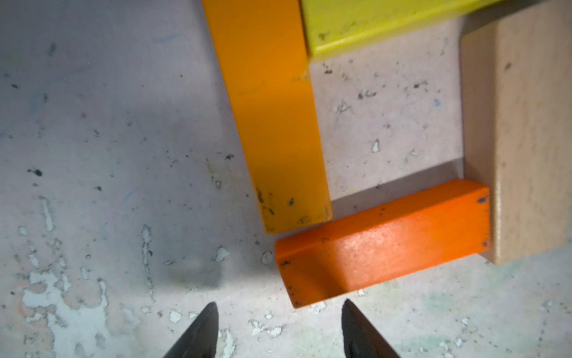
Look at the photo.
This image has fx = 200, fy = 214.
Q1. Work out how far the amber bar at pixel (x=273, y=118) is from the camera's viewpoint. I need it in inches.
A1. 2.7 inches

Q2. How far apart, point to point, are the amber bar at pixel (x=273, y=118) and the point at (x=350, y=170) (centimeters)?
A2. 4.0 centimeters

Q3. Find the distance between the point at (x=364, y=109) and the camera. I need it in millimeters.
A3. 79 millimeters

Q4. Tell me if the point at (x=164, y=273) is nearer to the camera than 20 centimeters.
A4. Yes

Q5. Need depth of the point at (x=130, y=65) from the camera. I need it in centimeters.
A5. 7.4 centimeters

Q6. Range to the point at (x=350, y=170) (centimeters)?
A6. 8.7 centimeters

